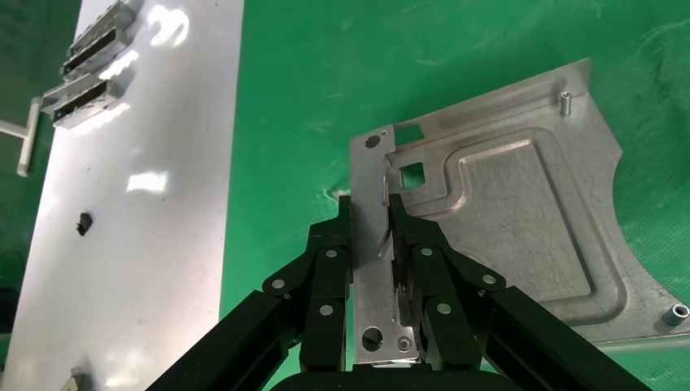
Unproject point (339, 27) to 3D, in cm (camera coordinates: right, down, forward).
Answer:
(-0.4, -11.8, 24.0)

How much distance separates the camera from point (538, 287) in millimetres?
152

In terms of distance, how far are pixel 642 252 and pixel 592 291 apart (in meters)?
0.030

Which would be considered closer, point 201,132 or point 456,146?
point 456,146

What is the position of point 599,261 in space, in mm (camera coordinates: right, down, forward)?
(104, 25, 144)

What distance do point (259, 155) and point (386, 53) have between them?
4.18 inches

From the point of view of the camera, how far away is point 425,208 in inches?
7.12

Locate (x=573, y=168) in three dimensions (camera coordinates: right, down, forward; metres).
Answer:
(0.102, -0.014, 0.158)

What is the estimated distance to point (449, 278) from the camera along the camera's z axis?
0.343ft

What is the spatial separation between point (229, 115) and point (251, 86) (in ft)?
0.567

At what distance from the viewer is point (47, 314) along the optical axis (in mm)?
495

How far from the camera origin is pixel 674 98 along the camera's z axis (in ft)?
0.514

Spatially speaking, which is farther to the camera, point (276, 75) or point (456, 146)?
point (276, 75)

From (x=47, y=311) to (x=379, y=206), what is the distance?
574 millimetres

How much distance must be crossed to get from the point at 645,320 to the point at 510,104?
0.348 feet

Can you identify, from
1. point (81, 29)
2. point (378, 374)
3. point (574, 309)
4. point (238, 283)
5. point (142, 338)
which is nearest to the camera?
point (378, 374)

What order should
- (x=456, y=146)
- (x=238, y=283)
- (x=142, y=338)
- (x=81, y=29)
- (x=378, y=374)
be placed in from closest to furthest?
(x=378, y=374) < (x=456, y=146) < (x=238, y=283) < (x=142, y=338) < (x=81, y=29)

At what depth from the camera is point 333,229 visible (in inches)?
5.49

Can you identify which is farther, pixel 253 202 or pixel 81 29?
pixel 81 29

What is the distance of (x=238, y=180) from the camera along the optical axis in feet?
0.797

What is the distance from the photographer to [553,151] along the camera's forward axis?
6.42 inches

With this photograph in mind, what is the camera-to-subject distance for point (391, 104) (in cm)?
21.1

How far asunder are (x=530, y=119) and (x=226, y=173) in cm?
32.1
